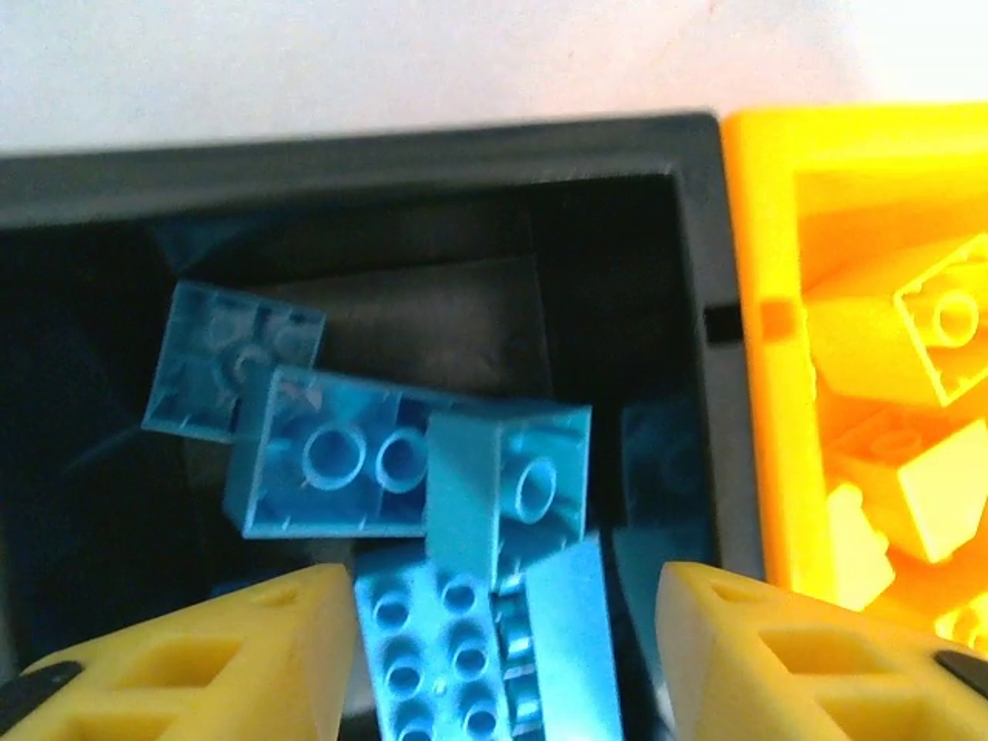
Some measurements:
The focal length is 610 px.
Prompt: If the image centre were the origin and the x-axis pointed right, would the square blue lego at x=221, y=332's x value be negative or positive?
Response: Negative.

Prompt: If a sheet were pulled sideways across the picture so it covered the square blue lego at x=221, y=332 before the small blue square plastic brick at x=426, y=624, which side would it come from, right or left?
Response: Left.

